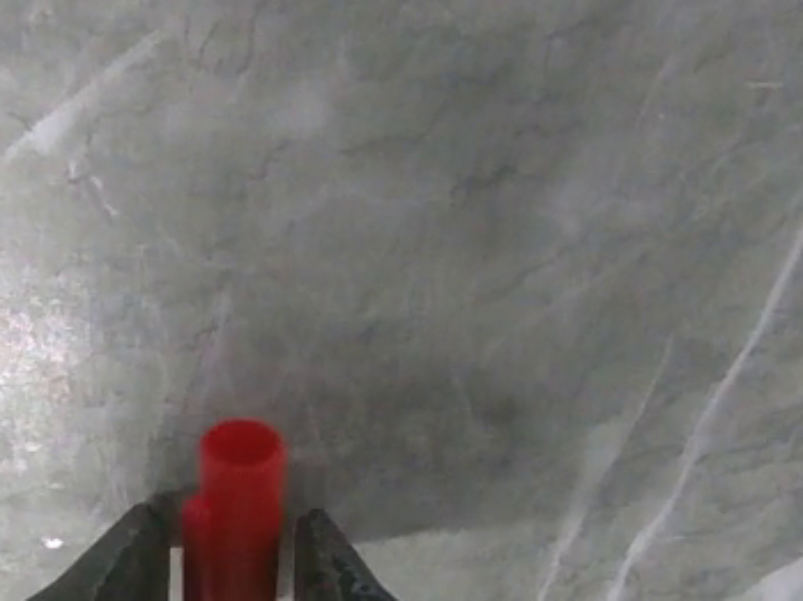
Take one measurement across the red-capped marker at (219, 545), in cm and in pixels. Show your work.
Actual size ≈ 1.3 cm
Edges: (183, 543), (277, 549)
Apparent size = √((277 − 183)² + (549 − 543)²) = 94 px
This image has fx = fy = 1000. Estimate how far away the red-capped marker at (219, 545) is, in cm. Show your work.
Depth = focal length × actual size / apparent size = 1000 × 1.3 / 94 = 13.8 cm
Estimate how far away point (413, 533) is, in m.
0.153
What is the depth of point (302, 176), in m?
0.125
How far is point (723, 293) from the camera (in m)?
0.133
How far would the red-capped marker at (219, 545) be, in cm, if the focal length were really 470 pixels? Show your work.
Depth = focal length × actual size / apparent size = 470 × 1.3 / 94 = 6.5 cm
